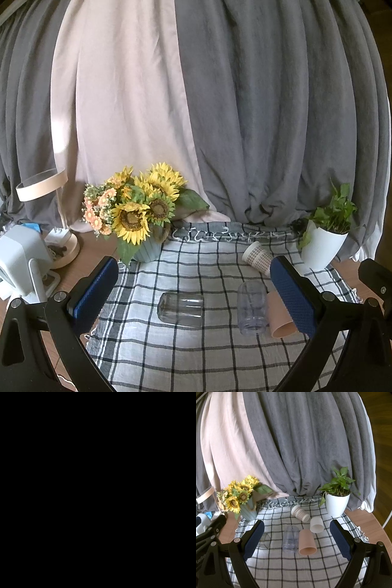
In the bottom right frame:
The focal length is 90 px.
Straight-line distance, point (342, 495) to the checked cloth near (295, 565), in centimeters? Roughly 41.1 centimeters.
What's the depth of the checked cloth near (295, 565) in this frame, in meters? 0.283 meters, roughly.
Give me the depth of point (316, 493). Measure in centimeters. Its depth is about 63.4 centimeters.
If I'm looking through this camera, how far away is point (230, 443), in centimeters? 44.3 centimeters or so.
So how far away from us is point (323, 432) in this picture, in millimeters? Roughly 421 millimeters from the viewpoint.
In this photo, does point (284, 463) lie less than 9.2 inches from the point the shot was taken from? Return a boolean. false
